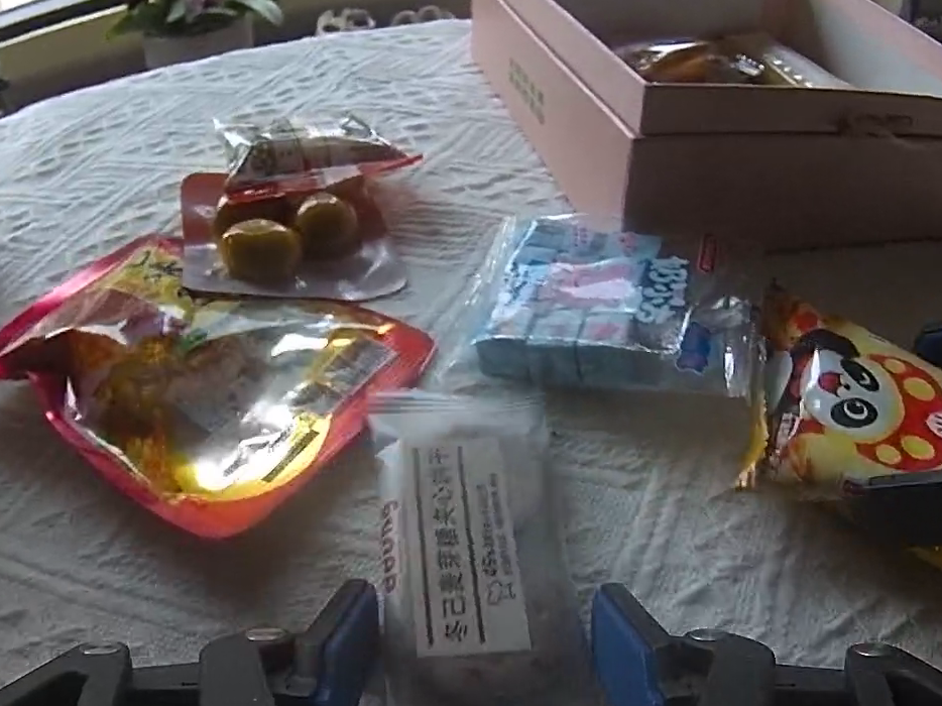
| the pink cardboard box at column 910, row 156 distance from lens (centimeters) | 24.4 |
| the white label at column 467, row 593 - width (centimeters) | 2.2 |
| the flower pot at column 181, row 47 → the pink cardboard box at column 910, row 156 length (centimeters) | 163.0 |
